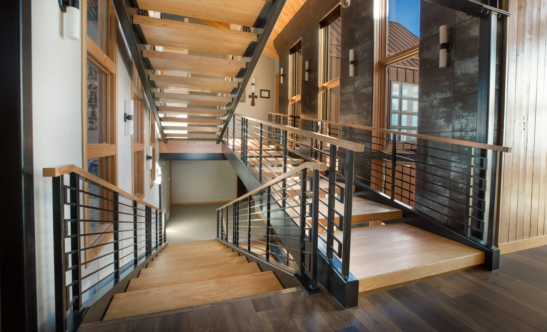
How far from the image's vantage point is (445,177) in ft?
9.81

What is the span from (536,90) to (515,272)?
1791 mm

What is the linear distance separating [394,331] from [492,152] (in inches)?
72.8

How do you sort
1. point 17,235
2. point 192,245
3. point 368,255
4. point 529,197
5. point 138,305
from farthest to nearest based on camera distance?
1. point 192,245
2. point 529,197
3. point 368,255
4. point 138,305
5. point 17,235

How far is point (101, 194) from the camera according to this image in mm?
2902

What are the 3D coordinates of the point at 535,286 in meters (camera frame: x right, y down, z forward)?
(1.94, 0.89, 2.01)

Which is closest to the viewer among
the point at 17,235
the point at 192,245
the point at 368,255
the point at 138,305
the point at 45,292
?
the point at 17,235

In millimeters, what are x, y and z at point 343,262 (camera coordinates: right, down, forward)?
(459, 630, 1781)

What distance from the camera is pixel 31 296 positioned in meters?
1.30

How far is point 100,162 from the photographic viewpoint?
2.92 meters

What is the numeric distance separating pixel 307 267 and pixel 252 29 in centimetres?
273

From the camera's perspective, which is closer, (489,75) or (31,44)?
(31,44)

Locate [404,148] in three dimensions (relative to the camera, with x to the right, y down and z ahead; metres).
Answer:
(2.50, -0.34, 5.17)

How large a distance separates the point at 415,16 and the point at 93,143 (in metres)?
4.41

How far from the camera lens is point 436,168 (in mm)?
3209

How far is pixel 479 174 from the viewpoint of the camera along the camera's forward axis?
251cm

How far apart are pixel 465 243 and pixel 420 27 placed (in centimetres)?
270

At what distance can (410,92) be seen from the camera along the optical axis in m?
5.54

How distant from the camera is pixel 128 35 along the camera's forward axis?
9.25 ft

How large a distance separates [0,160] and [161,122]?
4.37 m

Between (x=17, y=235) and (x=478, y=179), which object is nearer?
(x=17, y=235)

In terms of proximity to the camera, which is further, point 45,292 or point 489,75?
point 489,75

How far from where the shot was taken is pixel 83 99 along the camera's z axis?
211 centimetres
